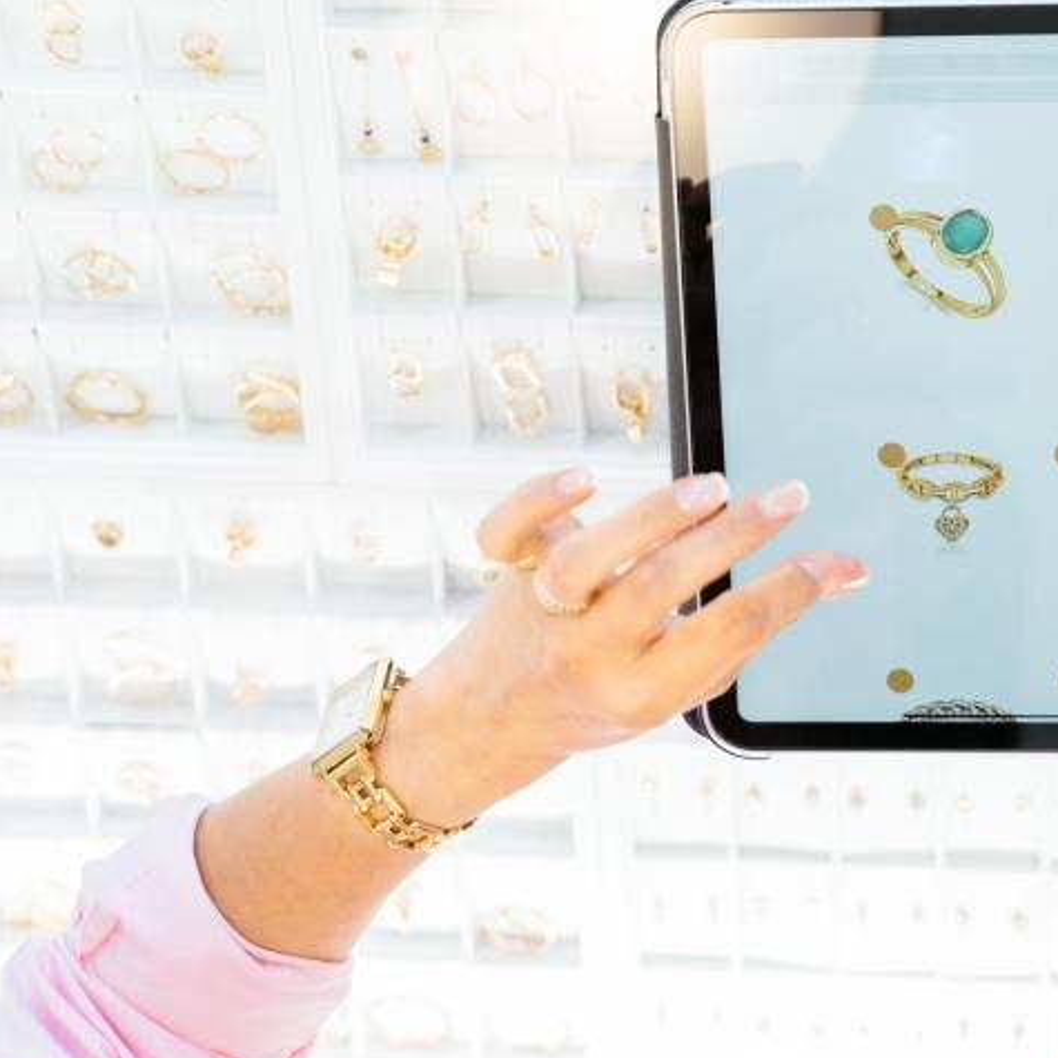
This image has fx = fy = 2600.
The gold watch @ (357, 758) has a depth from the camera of 72 cm.
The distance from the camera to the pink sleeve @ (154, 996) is 70 cm.
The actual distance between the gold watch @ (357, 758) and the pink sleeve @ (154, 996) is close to 8 cm.
